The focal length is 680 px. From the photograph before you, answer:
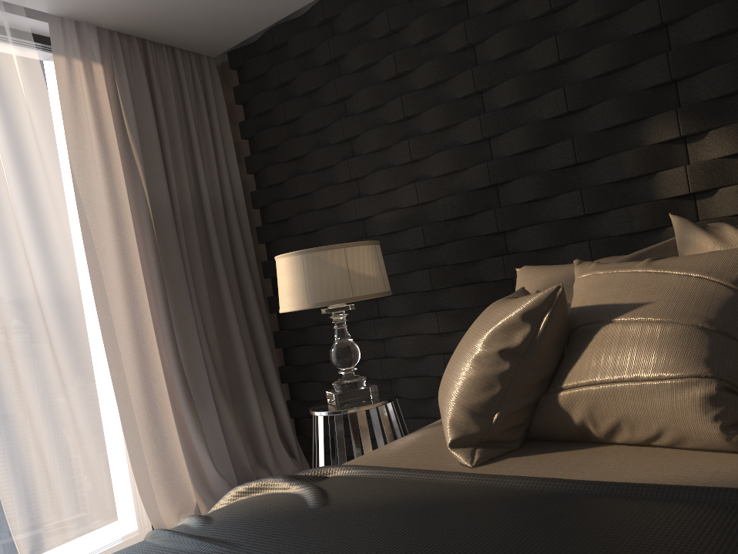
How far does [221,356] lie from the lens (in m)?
3.65

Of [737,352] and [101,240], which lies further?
[101,240]

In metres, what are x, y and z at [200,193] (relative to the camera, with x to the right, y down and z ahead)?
(-0.89, -0.45, 3.75)

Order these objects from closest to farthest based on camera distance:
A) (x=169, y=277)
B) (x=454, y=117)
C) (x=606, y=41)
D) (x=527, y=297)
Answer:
1. (x=527, y=297)
2. (x=606, y=41)
3. (x=454, y=117)
4. (x=169, y=277)

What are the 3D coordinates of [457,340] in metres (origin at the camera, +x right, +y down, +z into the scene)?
(0.40, 0.29, 3.03)

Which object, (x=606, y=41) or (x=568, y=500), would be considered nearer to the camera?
(x=568, y=500)

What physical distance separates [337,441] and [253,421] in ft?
3.67

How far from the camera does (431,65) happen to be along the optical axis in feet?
9.66

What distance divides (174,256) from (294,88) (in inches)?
41.9

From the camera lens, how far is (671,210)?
231 cm

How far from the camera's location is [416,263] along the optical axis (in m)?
3.15

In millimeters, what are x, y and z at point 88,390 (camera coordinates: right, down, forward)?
(-1238, 503, 3161)

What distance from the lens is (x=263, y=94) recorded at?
3.75 meters

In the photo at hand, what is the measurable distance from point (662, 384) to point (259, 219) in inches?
119

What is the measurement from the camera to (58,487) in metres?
3.01

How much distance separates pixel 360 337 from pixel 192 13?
178cm

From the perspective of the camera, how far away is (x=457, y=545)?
105 cm

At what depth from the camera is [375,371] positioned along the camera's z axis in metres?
3.38

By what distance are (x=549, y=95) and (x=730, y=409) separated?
165 centimetres

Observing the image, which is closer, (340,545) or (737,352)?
(340,545)

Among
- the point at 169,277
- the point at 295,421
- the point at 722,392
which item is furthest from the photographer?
the point at 295,421

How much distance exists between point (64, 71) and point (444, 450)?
8.56ft

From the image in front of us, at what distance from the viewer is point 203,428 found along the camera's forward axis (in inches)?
136
